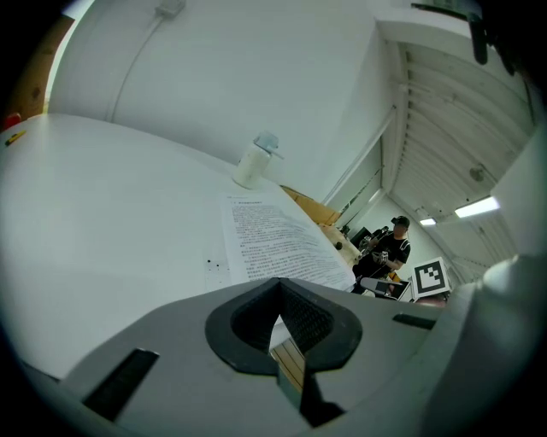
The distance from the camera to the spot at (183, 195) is 20.7cm.
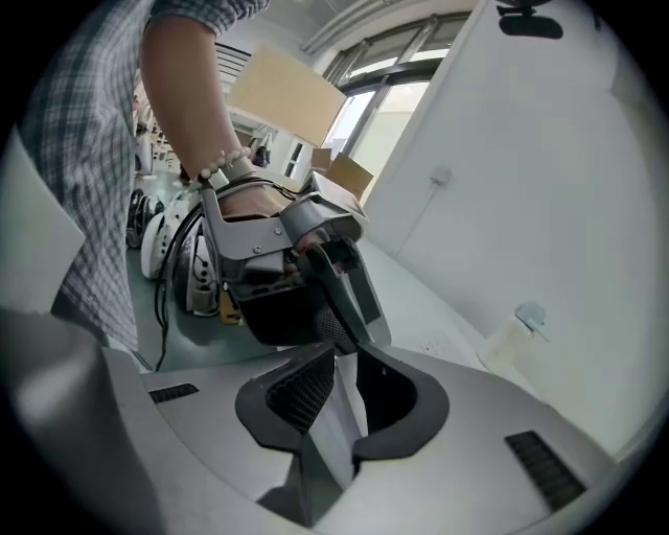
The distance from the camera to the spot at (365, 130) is 150.4cm.
